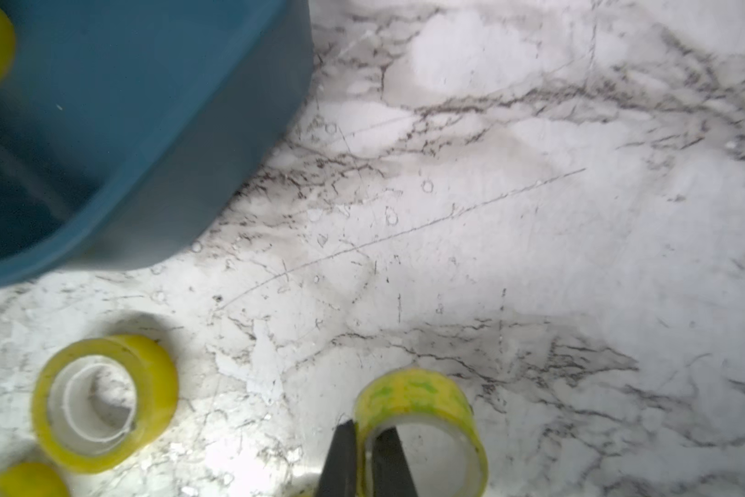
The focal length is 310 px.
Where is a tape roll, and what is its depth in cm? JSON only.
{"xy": [91, 431], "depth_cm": 12.7}
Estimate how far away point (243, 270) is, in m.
0.145
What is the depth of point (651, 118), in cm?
15.1
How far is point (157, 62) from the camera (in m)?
0.153
